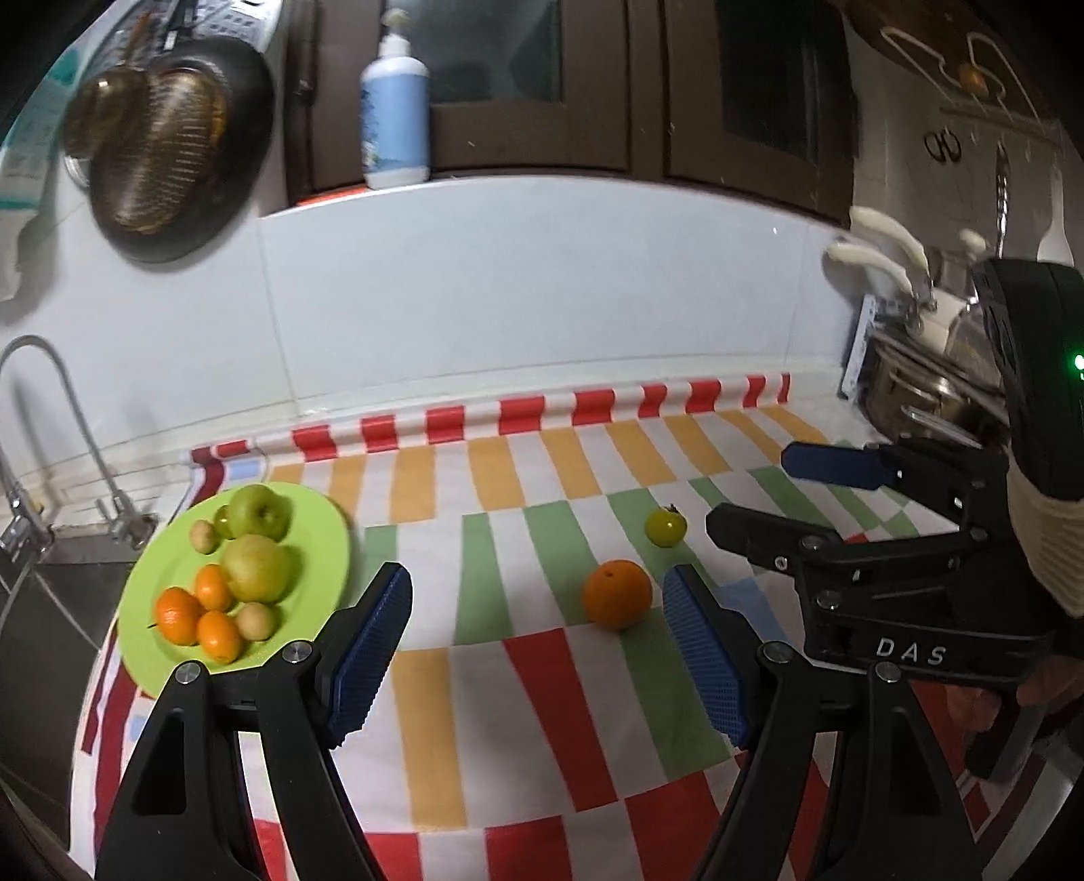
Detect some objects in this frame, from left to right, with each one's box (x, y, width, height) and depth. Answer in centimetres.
orange fruit: [193, 564, 41, 48], 20.9 cm
orange fruit: [197, 611, 46, 53], 18.2 cm
green apple: [221, 533, 70, 70], 21.4 cm
green apple: [227, 483, 63, 58], 26.0 cm
orange fruit: [582, 560, 70, 71], 22.3 cm
green tomato: [644, 506, 44, 42], 28.0 cm

